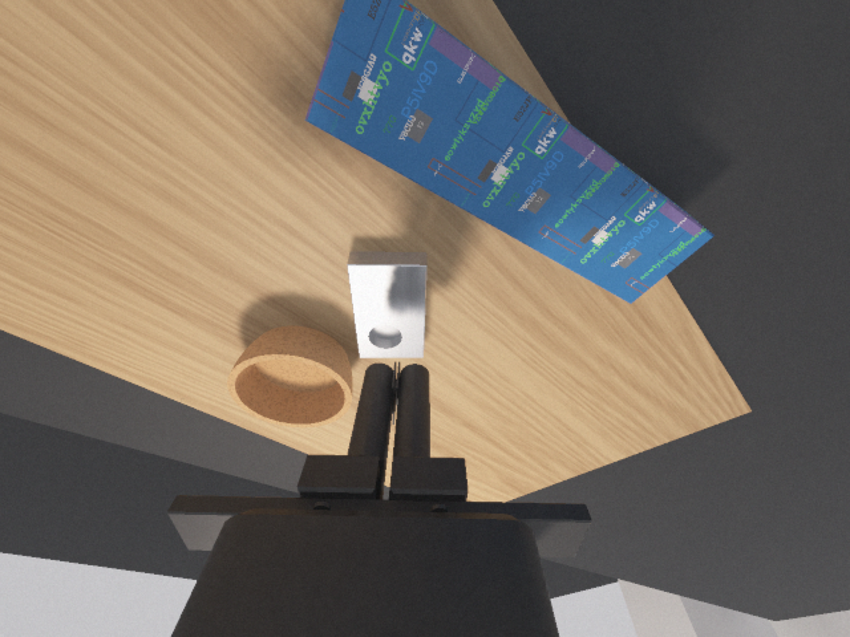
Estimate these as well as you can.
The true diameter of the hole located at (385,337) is 18 millimetres.
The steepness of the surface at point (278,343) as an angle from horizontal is 83°.
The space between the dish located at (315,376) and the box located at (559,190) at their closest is 106 millimetres.
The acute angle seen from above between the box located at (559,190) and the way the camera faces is 58°.
